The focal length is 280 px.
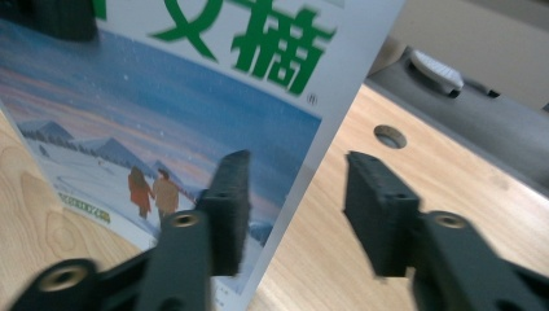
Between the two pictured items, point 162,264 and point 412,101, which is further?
point 412,101

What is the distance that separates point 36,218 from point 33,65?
0.164 m

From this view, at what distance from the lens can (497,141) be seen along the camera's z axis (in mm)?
1516

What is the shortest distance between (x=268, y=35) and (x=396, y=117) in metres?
0.403

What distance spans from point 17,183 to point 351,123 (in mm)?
390

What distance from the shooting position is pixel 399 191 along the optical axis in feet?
0.245

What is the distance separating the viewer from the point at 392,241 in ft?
0.242

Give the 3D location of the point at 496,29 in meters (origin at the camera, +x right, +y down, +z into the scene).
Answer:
(0.886, -0.501, 1.112)

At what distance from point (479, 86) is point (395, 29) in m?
0.980

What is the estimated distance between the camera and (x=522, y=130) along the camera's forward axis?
1.635 metres

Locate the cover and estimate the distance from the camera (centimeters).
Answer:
[161,117], 13.5 centimeters

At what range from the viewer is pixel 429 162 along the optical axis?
38.4cm

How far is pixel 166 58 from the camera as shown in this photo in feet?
0.373

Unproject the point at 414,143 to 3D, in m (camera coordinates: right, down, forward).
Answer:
(0.205, -0.017, 0.408)

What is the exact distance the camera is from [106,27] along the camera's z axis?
113mm

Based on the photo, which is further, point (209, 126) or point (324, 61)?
point (209, 126)

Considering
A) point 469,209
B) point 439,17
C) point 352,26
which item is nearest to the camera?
point 352,26

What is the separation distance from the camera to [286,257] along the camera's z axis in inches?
10.15
